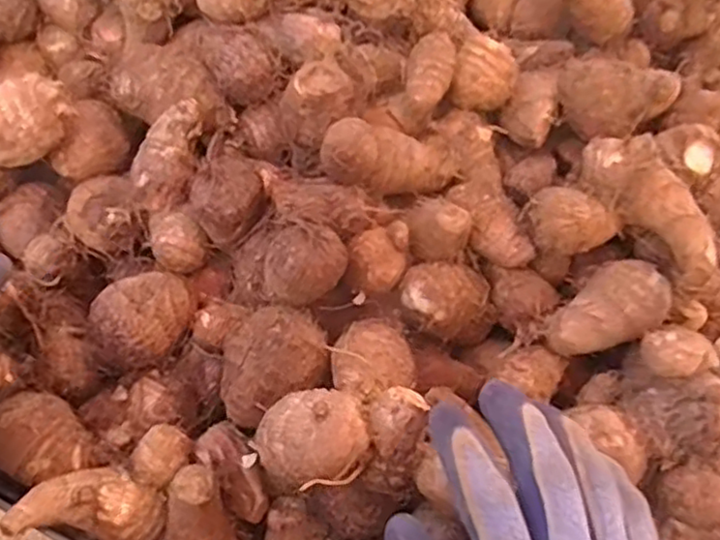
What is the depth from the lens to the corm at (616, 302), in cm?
40.1
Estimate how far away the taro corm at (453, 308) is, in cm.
42.1
